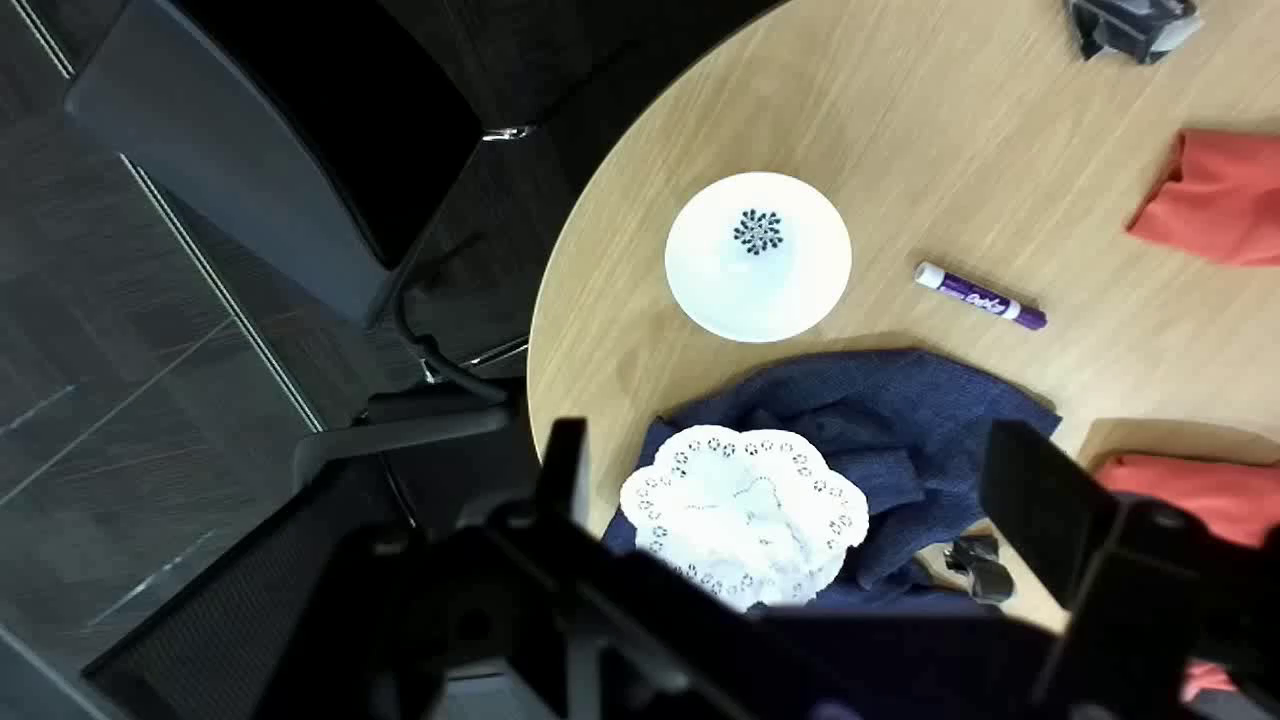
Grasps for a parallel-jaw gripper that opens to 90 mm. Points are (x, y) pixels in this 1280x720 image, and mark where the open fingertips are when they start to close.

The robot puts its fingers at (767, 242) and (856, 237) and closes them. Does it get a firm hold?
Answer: Yes

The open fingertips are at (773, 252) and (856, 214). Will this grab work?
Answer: Yes

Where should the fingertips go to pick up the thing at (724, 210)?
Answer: [[660, 266], [762, 251]]

